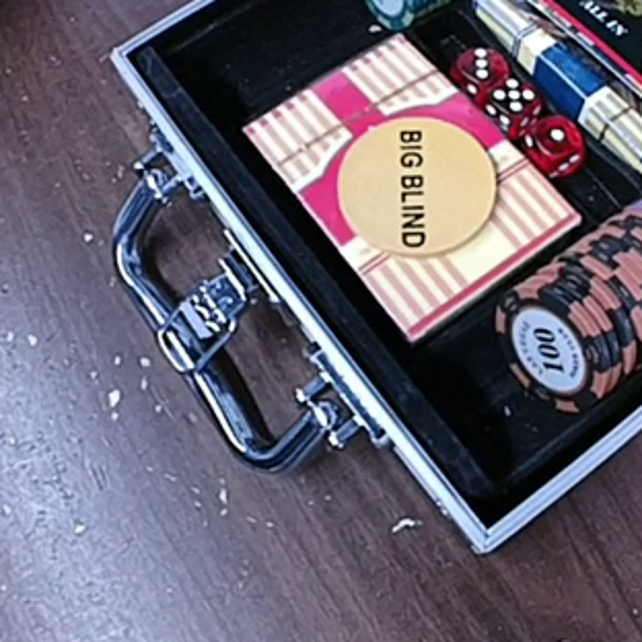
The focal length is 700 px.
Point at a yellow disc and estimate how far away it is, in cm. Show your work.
Pixel: (416, 190)
Edges: (340, 186), (494, 186)
Apparent size = 494 - 340 = 154 px
Real size: about 4.6 cm
Depth = focal length * real size / apparent size = 700 * 4.6 / 154 = 20.9 cm
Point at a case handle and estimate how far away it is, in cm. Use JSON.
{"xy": [192, 328], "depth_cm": 20.1}
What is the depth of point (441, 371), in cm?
20.1
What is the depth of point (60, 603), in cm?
20.1
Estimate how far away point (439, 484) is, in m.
0.174
